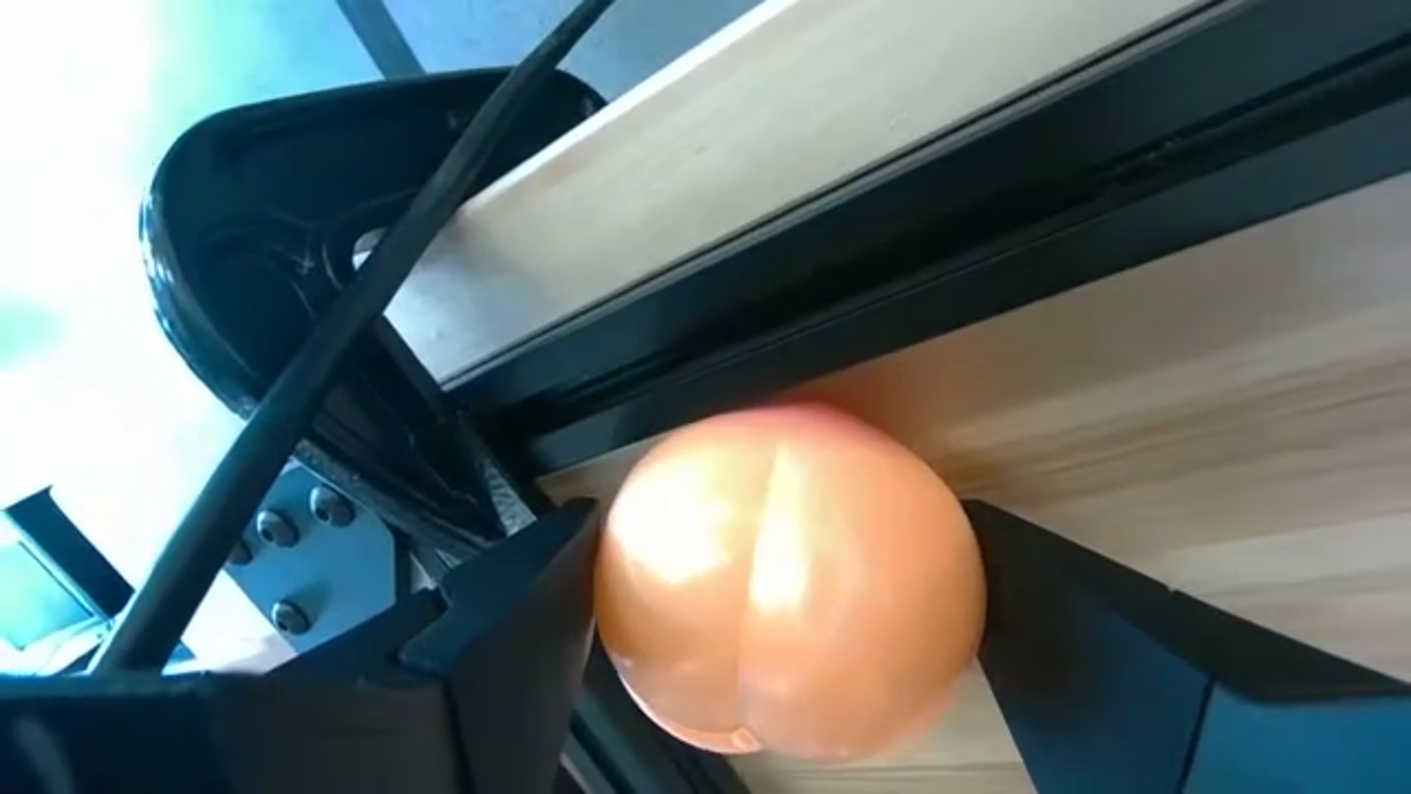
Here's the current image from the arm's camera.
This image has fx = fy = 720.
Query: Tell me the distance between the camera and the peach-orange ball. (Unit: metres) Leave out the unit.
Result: 0.09
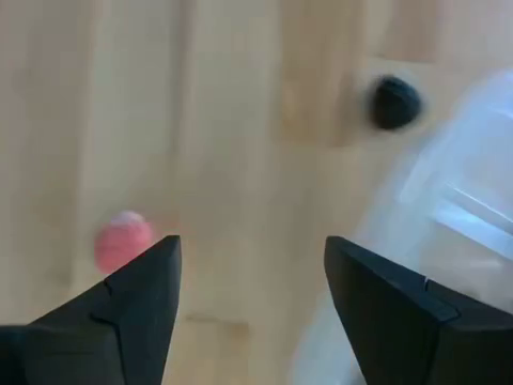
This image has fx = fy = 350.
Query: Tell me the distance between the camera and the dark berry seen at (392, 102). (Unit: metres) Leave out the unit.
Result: 0.18
